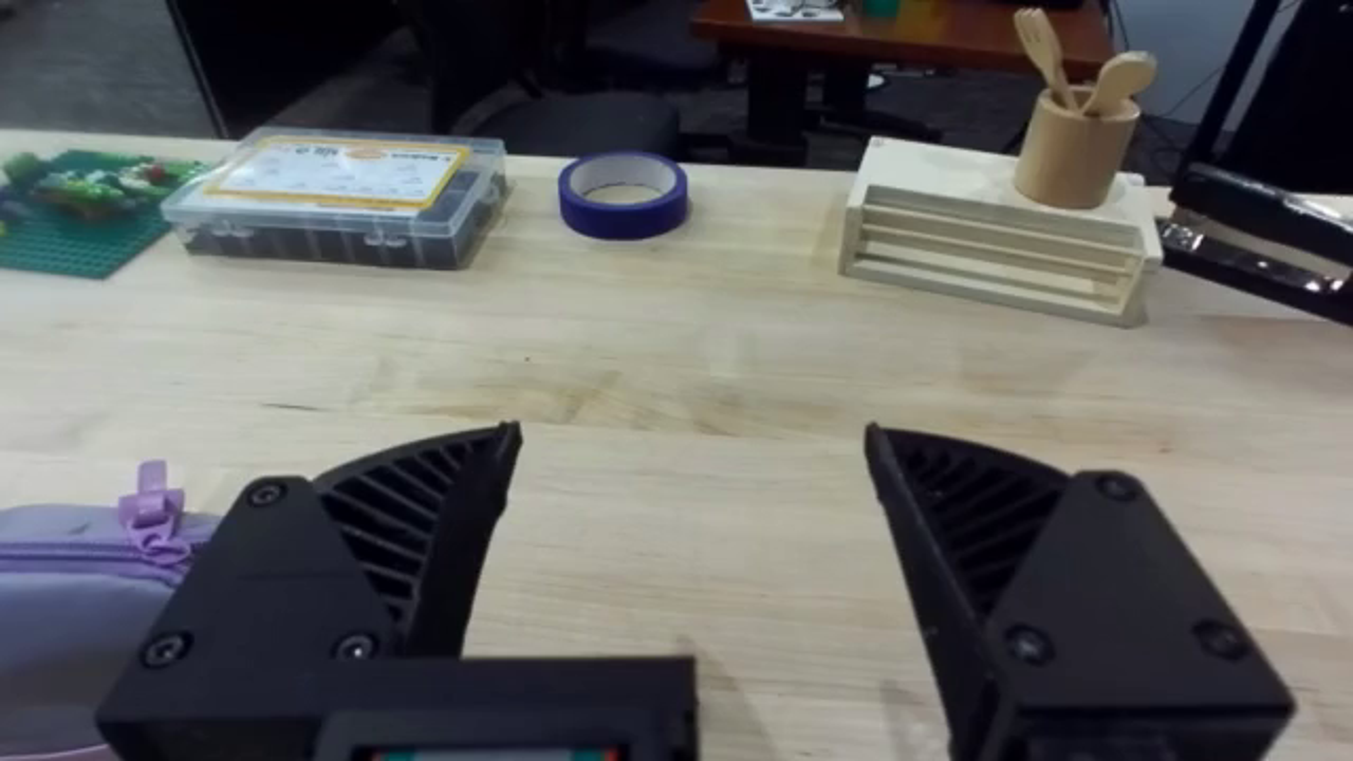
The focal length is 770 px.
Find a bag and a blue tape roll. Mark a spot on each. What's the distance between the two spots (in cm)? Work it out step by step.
Bag: pixel (138, 546), depth ≈ 23.4 cm
Blue tape roll: pixel (641, 220), depth ≈ 54.3 cm
Gap in the image plane ≈ 20.8 cm
Depth gap = 54.3 - 23.4 = 30.9 cm
Total distance = √(gap in the image plane² + depth gap²) = √(20.8² + 30.9²) = 37.2 cm
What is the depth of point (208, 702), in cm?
9.9
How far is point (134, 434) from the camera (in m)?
0.396
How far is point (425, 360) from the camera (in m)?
0.445
